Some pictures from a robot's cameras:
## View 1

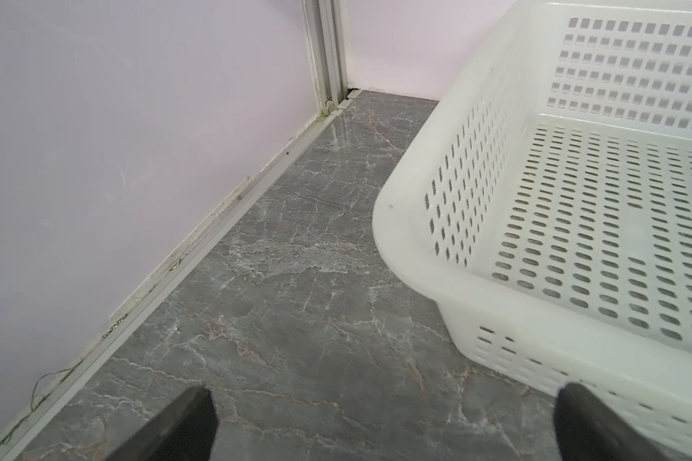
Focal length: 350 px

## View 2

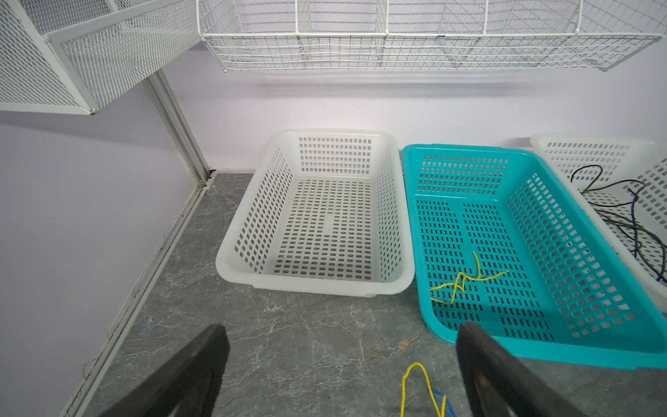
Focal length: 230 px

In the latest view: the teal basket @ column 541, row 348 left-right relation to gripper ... Right
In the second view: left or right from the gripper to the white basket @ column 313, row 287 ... Left
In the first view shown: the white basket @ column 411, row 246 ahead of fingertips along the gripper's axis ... 44 millimetres
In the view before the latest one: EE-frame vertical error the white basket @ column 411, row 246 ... Up 21 millimetres
